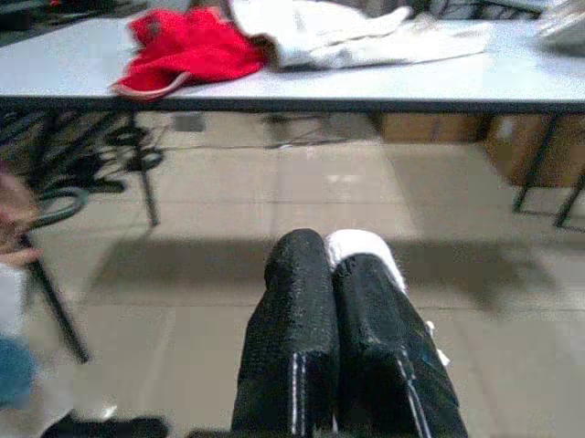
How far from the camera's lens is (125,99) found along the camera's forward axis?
50.5cm

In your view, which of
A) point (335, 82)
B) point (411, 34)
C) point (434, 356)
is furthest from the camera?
point (411, 34)

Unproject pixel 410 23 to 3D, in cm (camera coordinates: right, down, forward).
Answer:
(25.0, -43.0, 80.4)

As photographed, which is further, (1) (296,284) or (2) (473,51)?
(2) (473,51)

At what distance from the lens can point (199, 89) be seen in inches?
20.35

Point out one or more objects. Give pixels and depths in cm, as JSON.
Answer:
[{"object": "white cloth", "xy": [360, 246], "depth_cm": 8.5}]

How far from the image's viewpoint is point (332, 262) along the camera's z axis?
0.08m

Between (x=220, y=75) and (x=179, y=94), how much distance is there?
7.8 cm

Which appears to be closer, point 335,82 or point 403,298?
point 403,298

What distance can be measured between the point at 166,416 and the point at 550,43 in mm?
1124

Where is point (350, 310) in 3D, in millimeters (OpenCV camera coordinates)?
(10, 16, 65)

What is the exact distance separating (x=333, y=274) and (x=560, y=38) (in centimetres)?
85.8

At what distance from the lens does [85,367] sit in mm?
972

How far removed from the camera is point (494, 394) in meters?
0.88

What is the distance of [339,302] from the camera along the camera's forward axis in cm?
6.9

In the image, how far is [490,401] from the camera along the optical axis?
0.87 meters

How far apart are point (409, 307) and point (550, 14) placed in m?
0.85

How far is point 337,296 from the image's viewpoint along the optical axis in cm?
7.1
